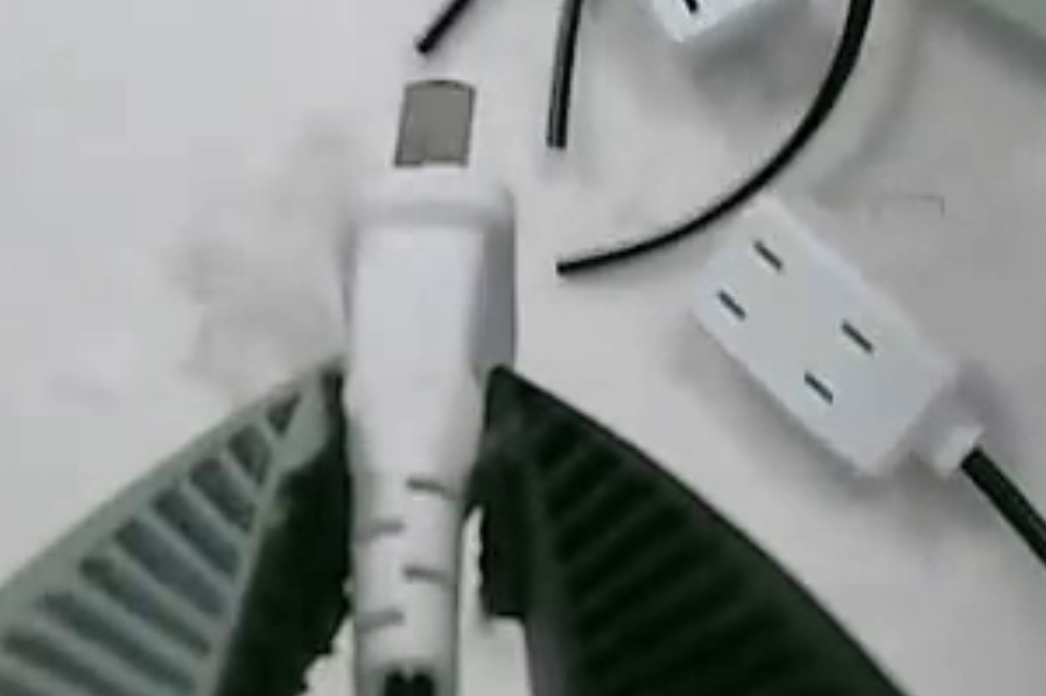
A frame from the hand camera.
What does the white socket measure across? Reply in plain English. Somewhere near 0.030 m.
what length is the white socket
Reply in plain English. 0.060 m, roughly.
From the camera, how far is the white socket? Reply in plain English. 0.303 m, roughly.
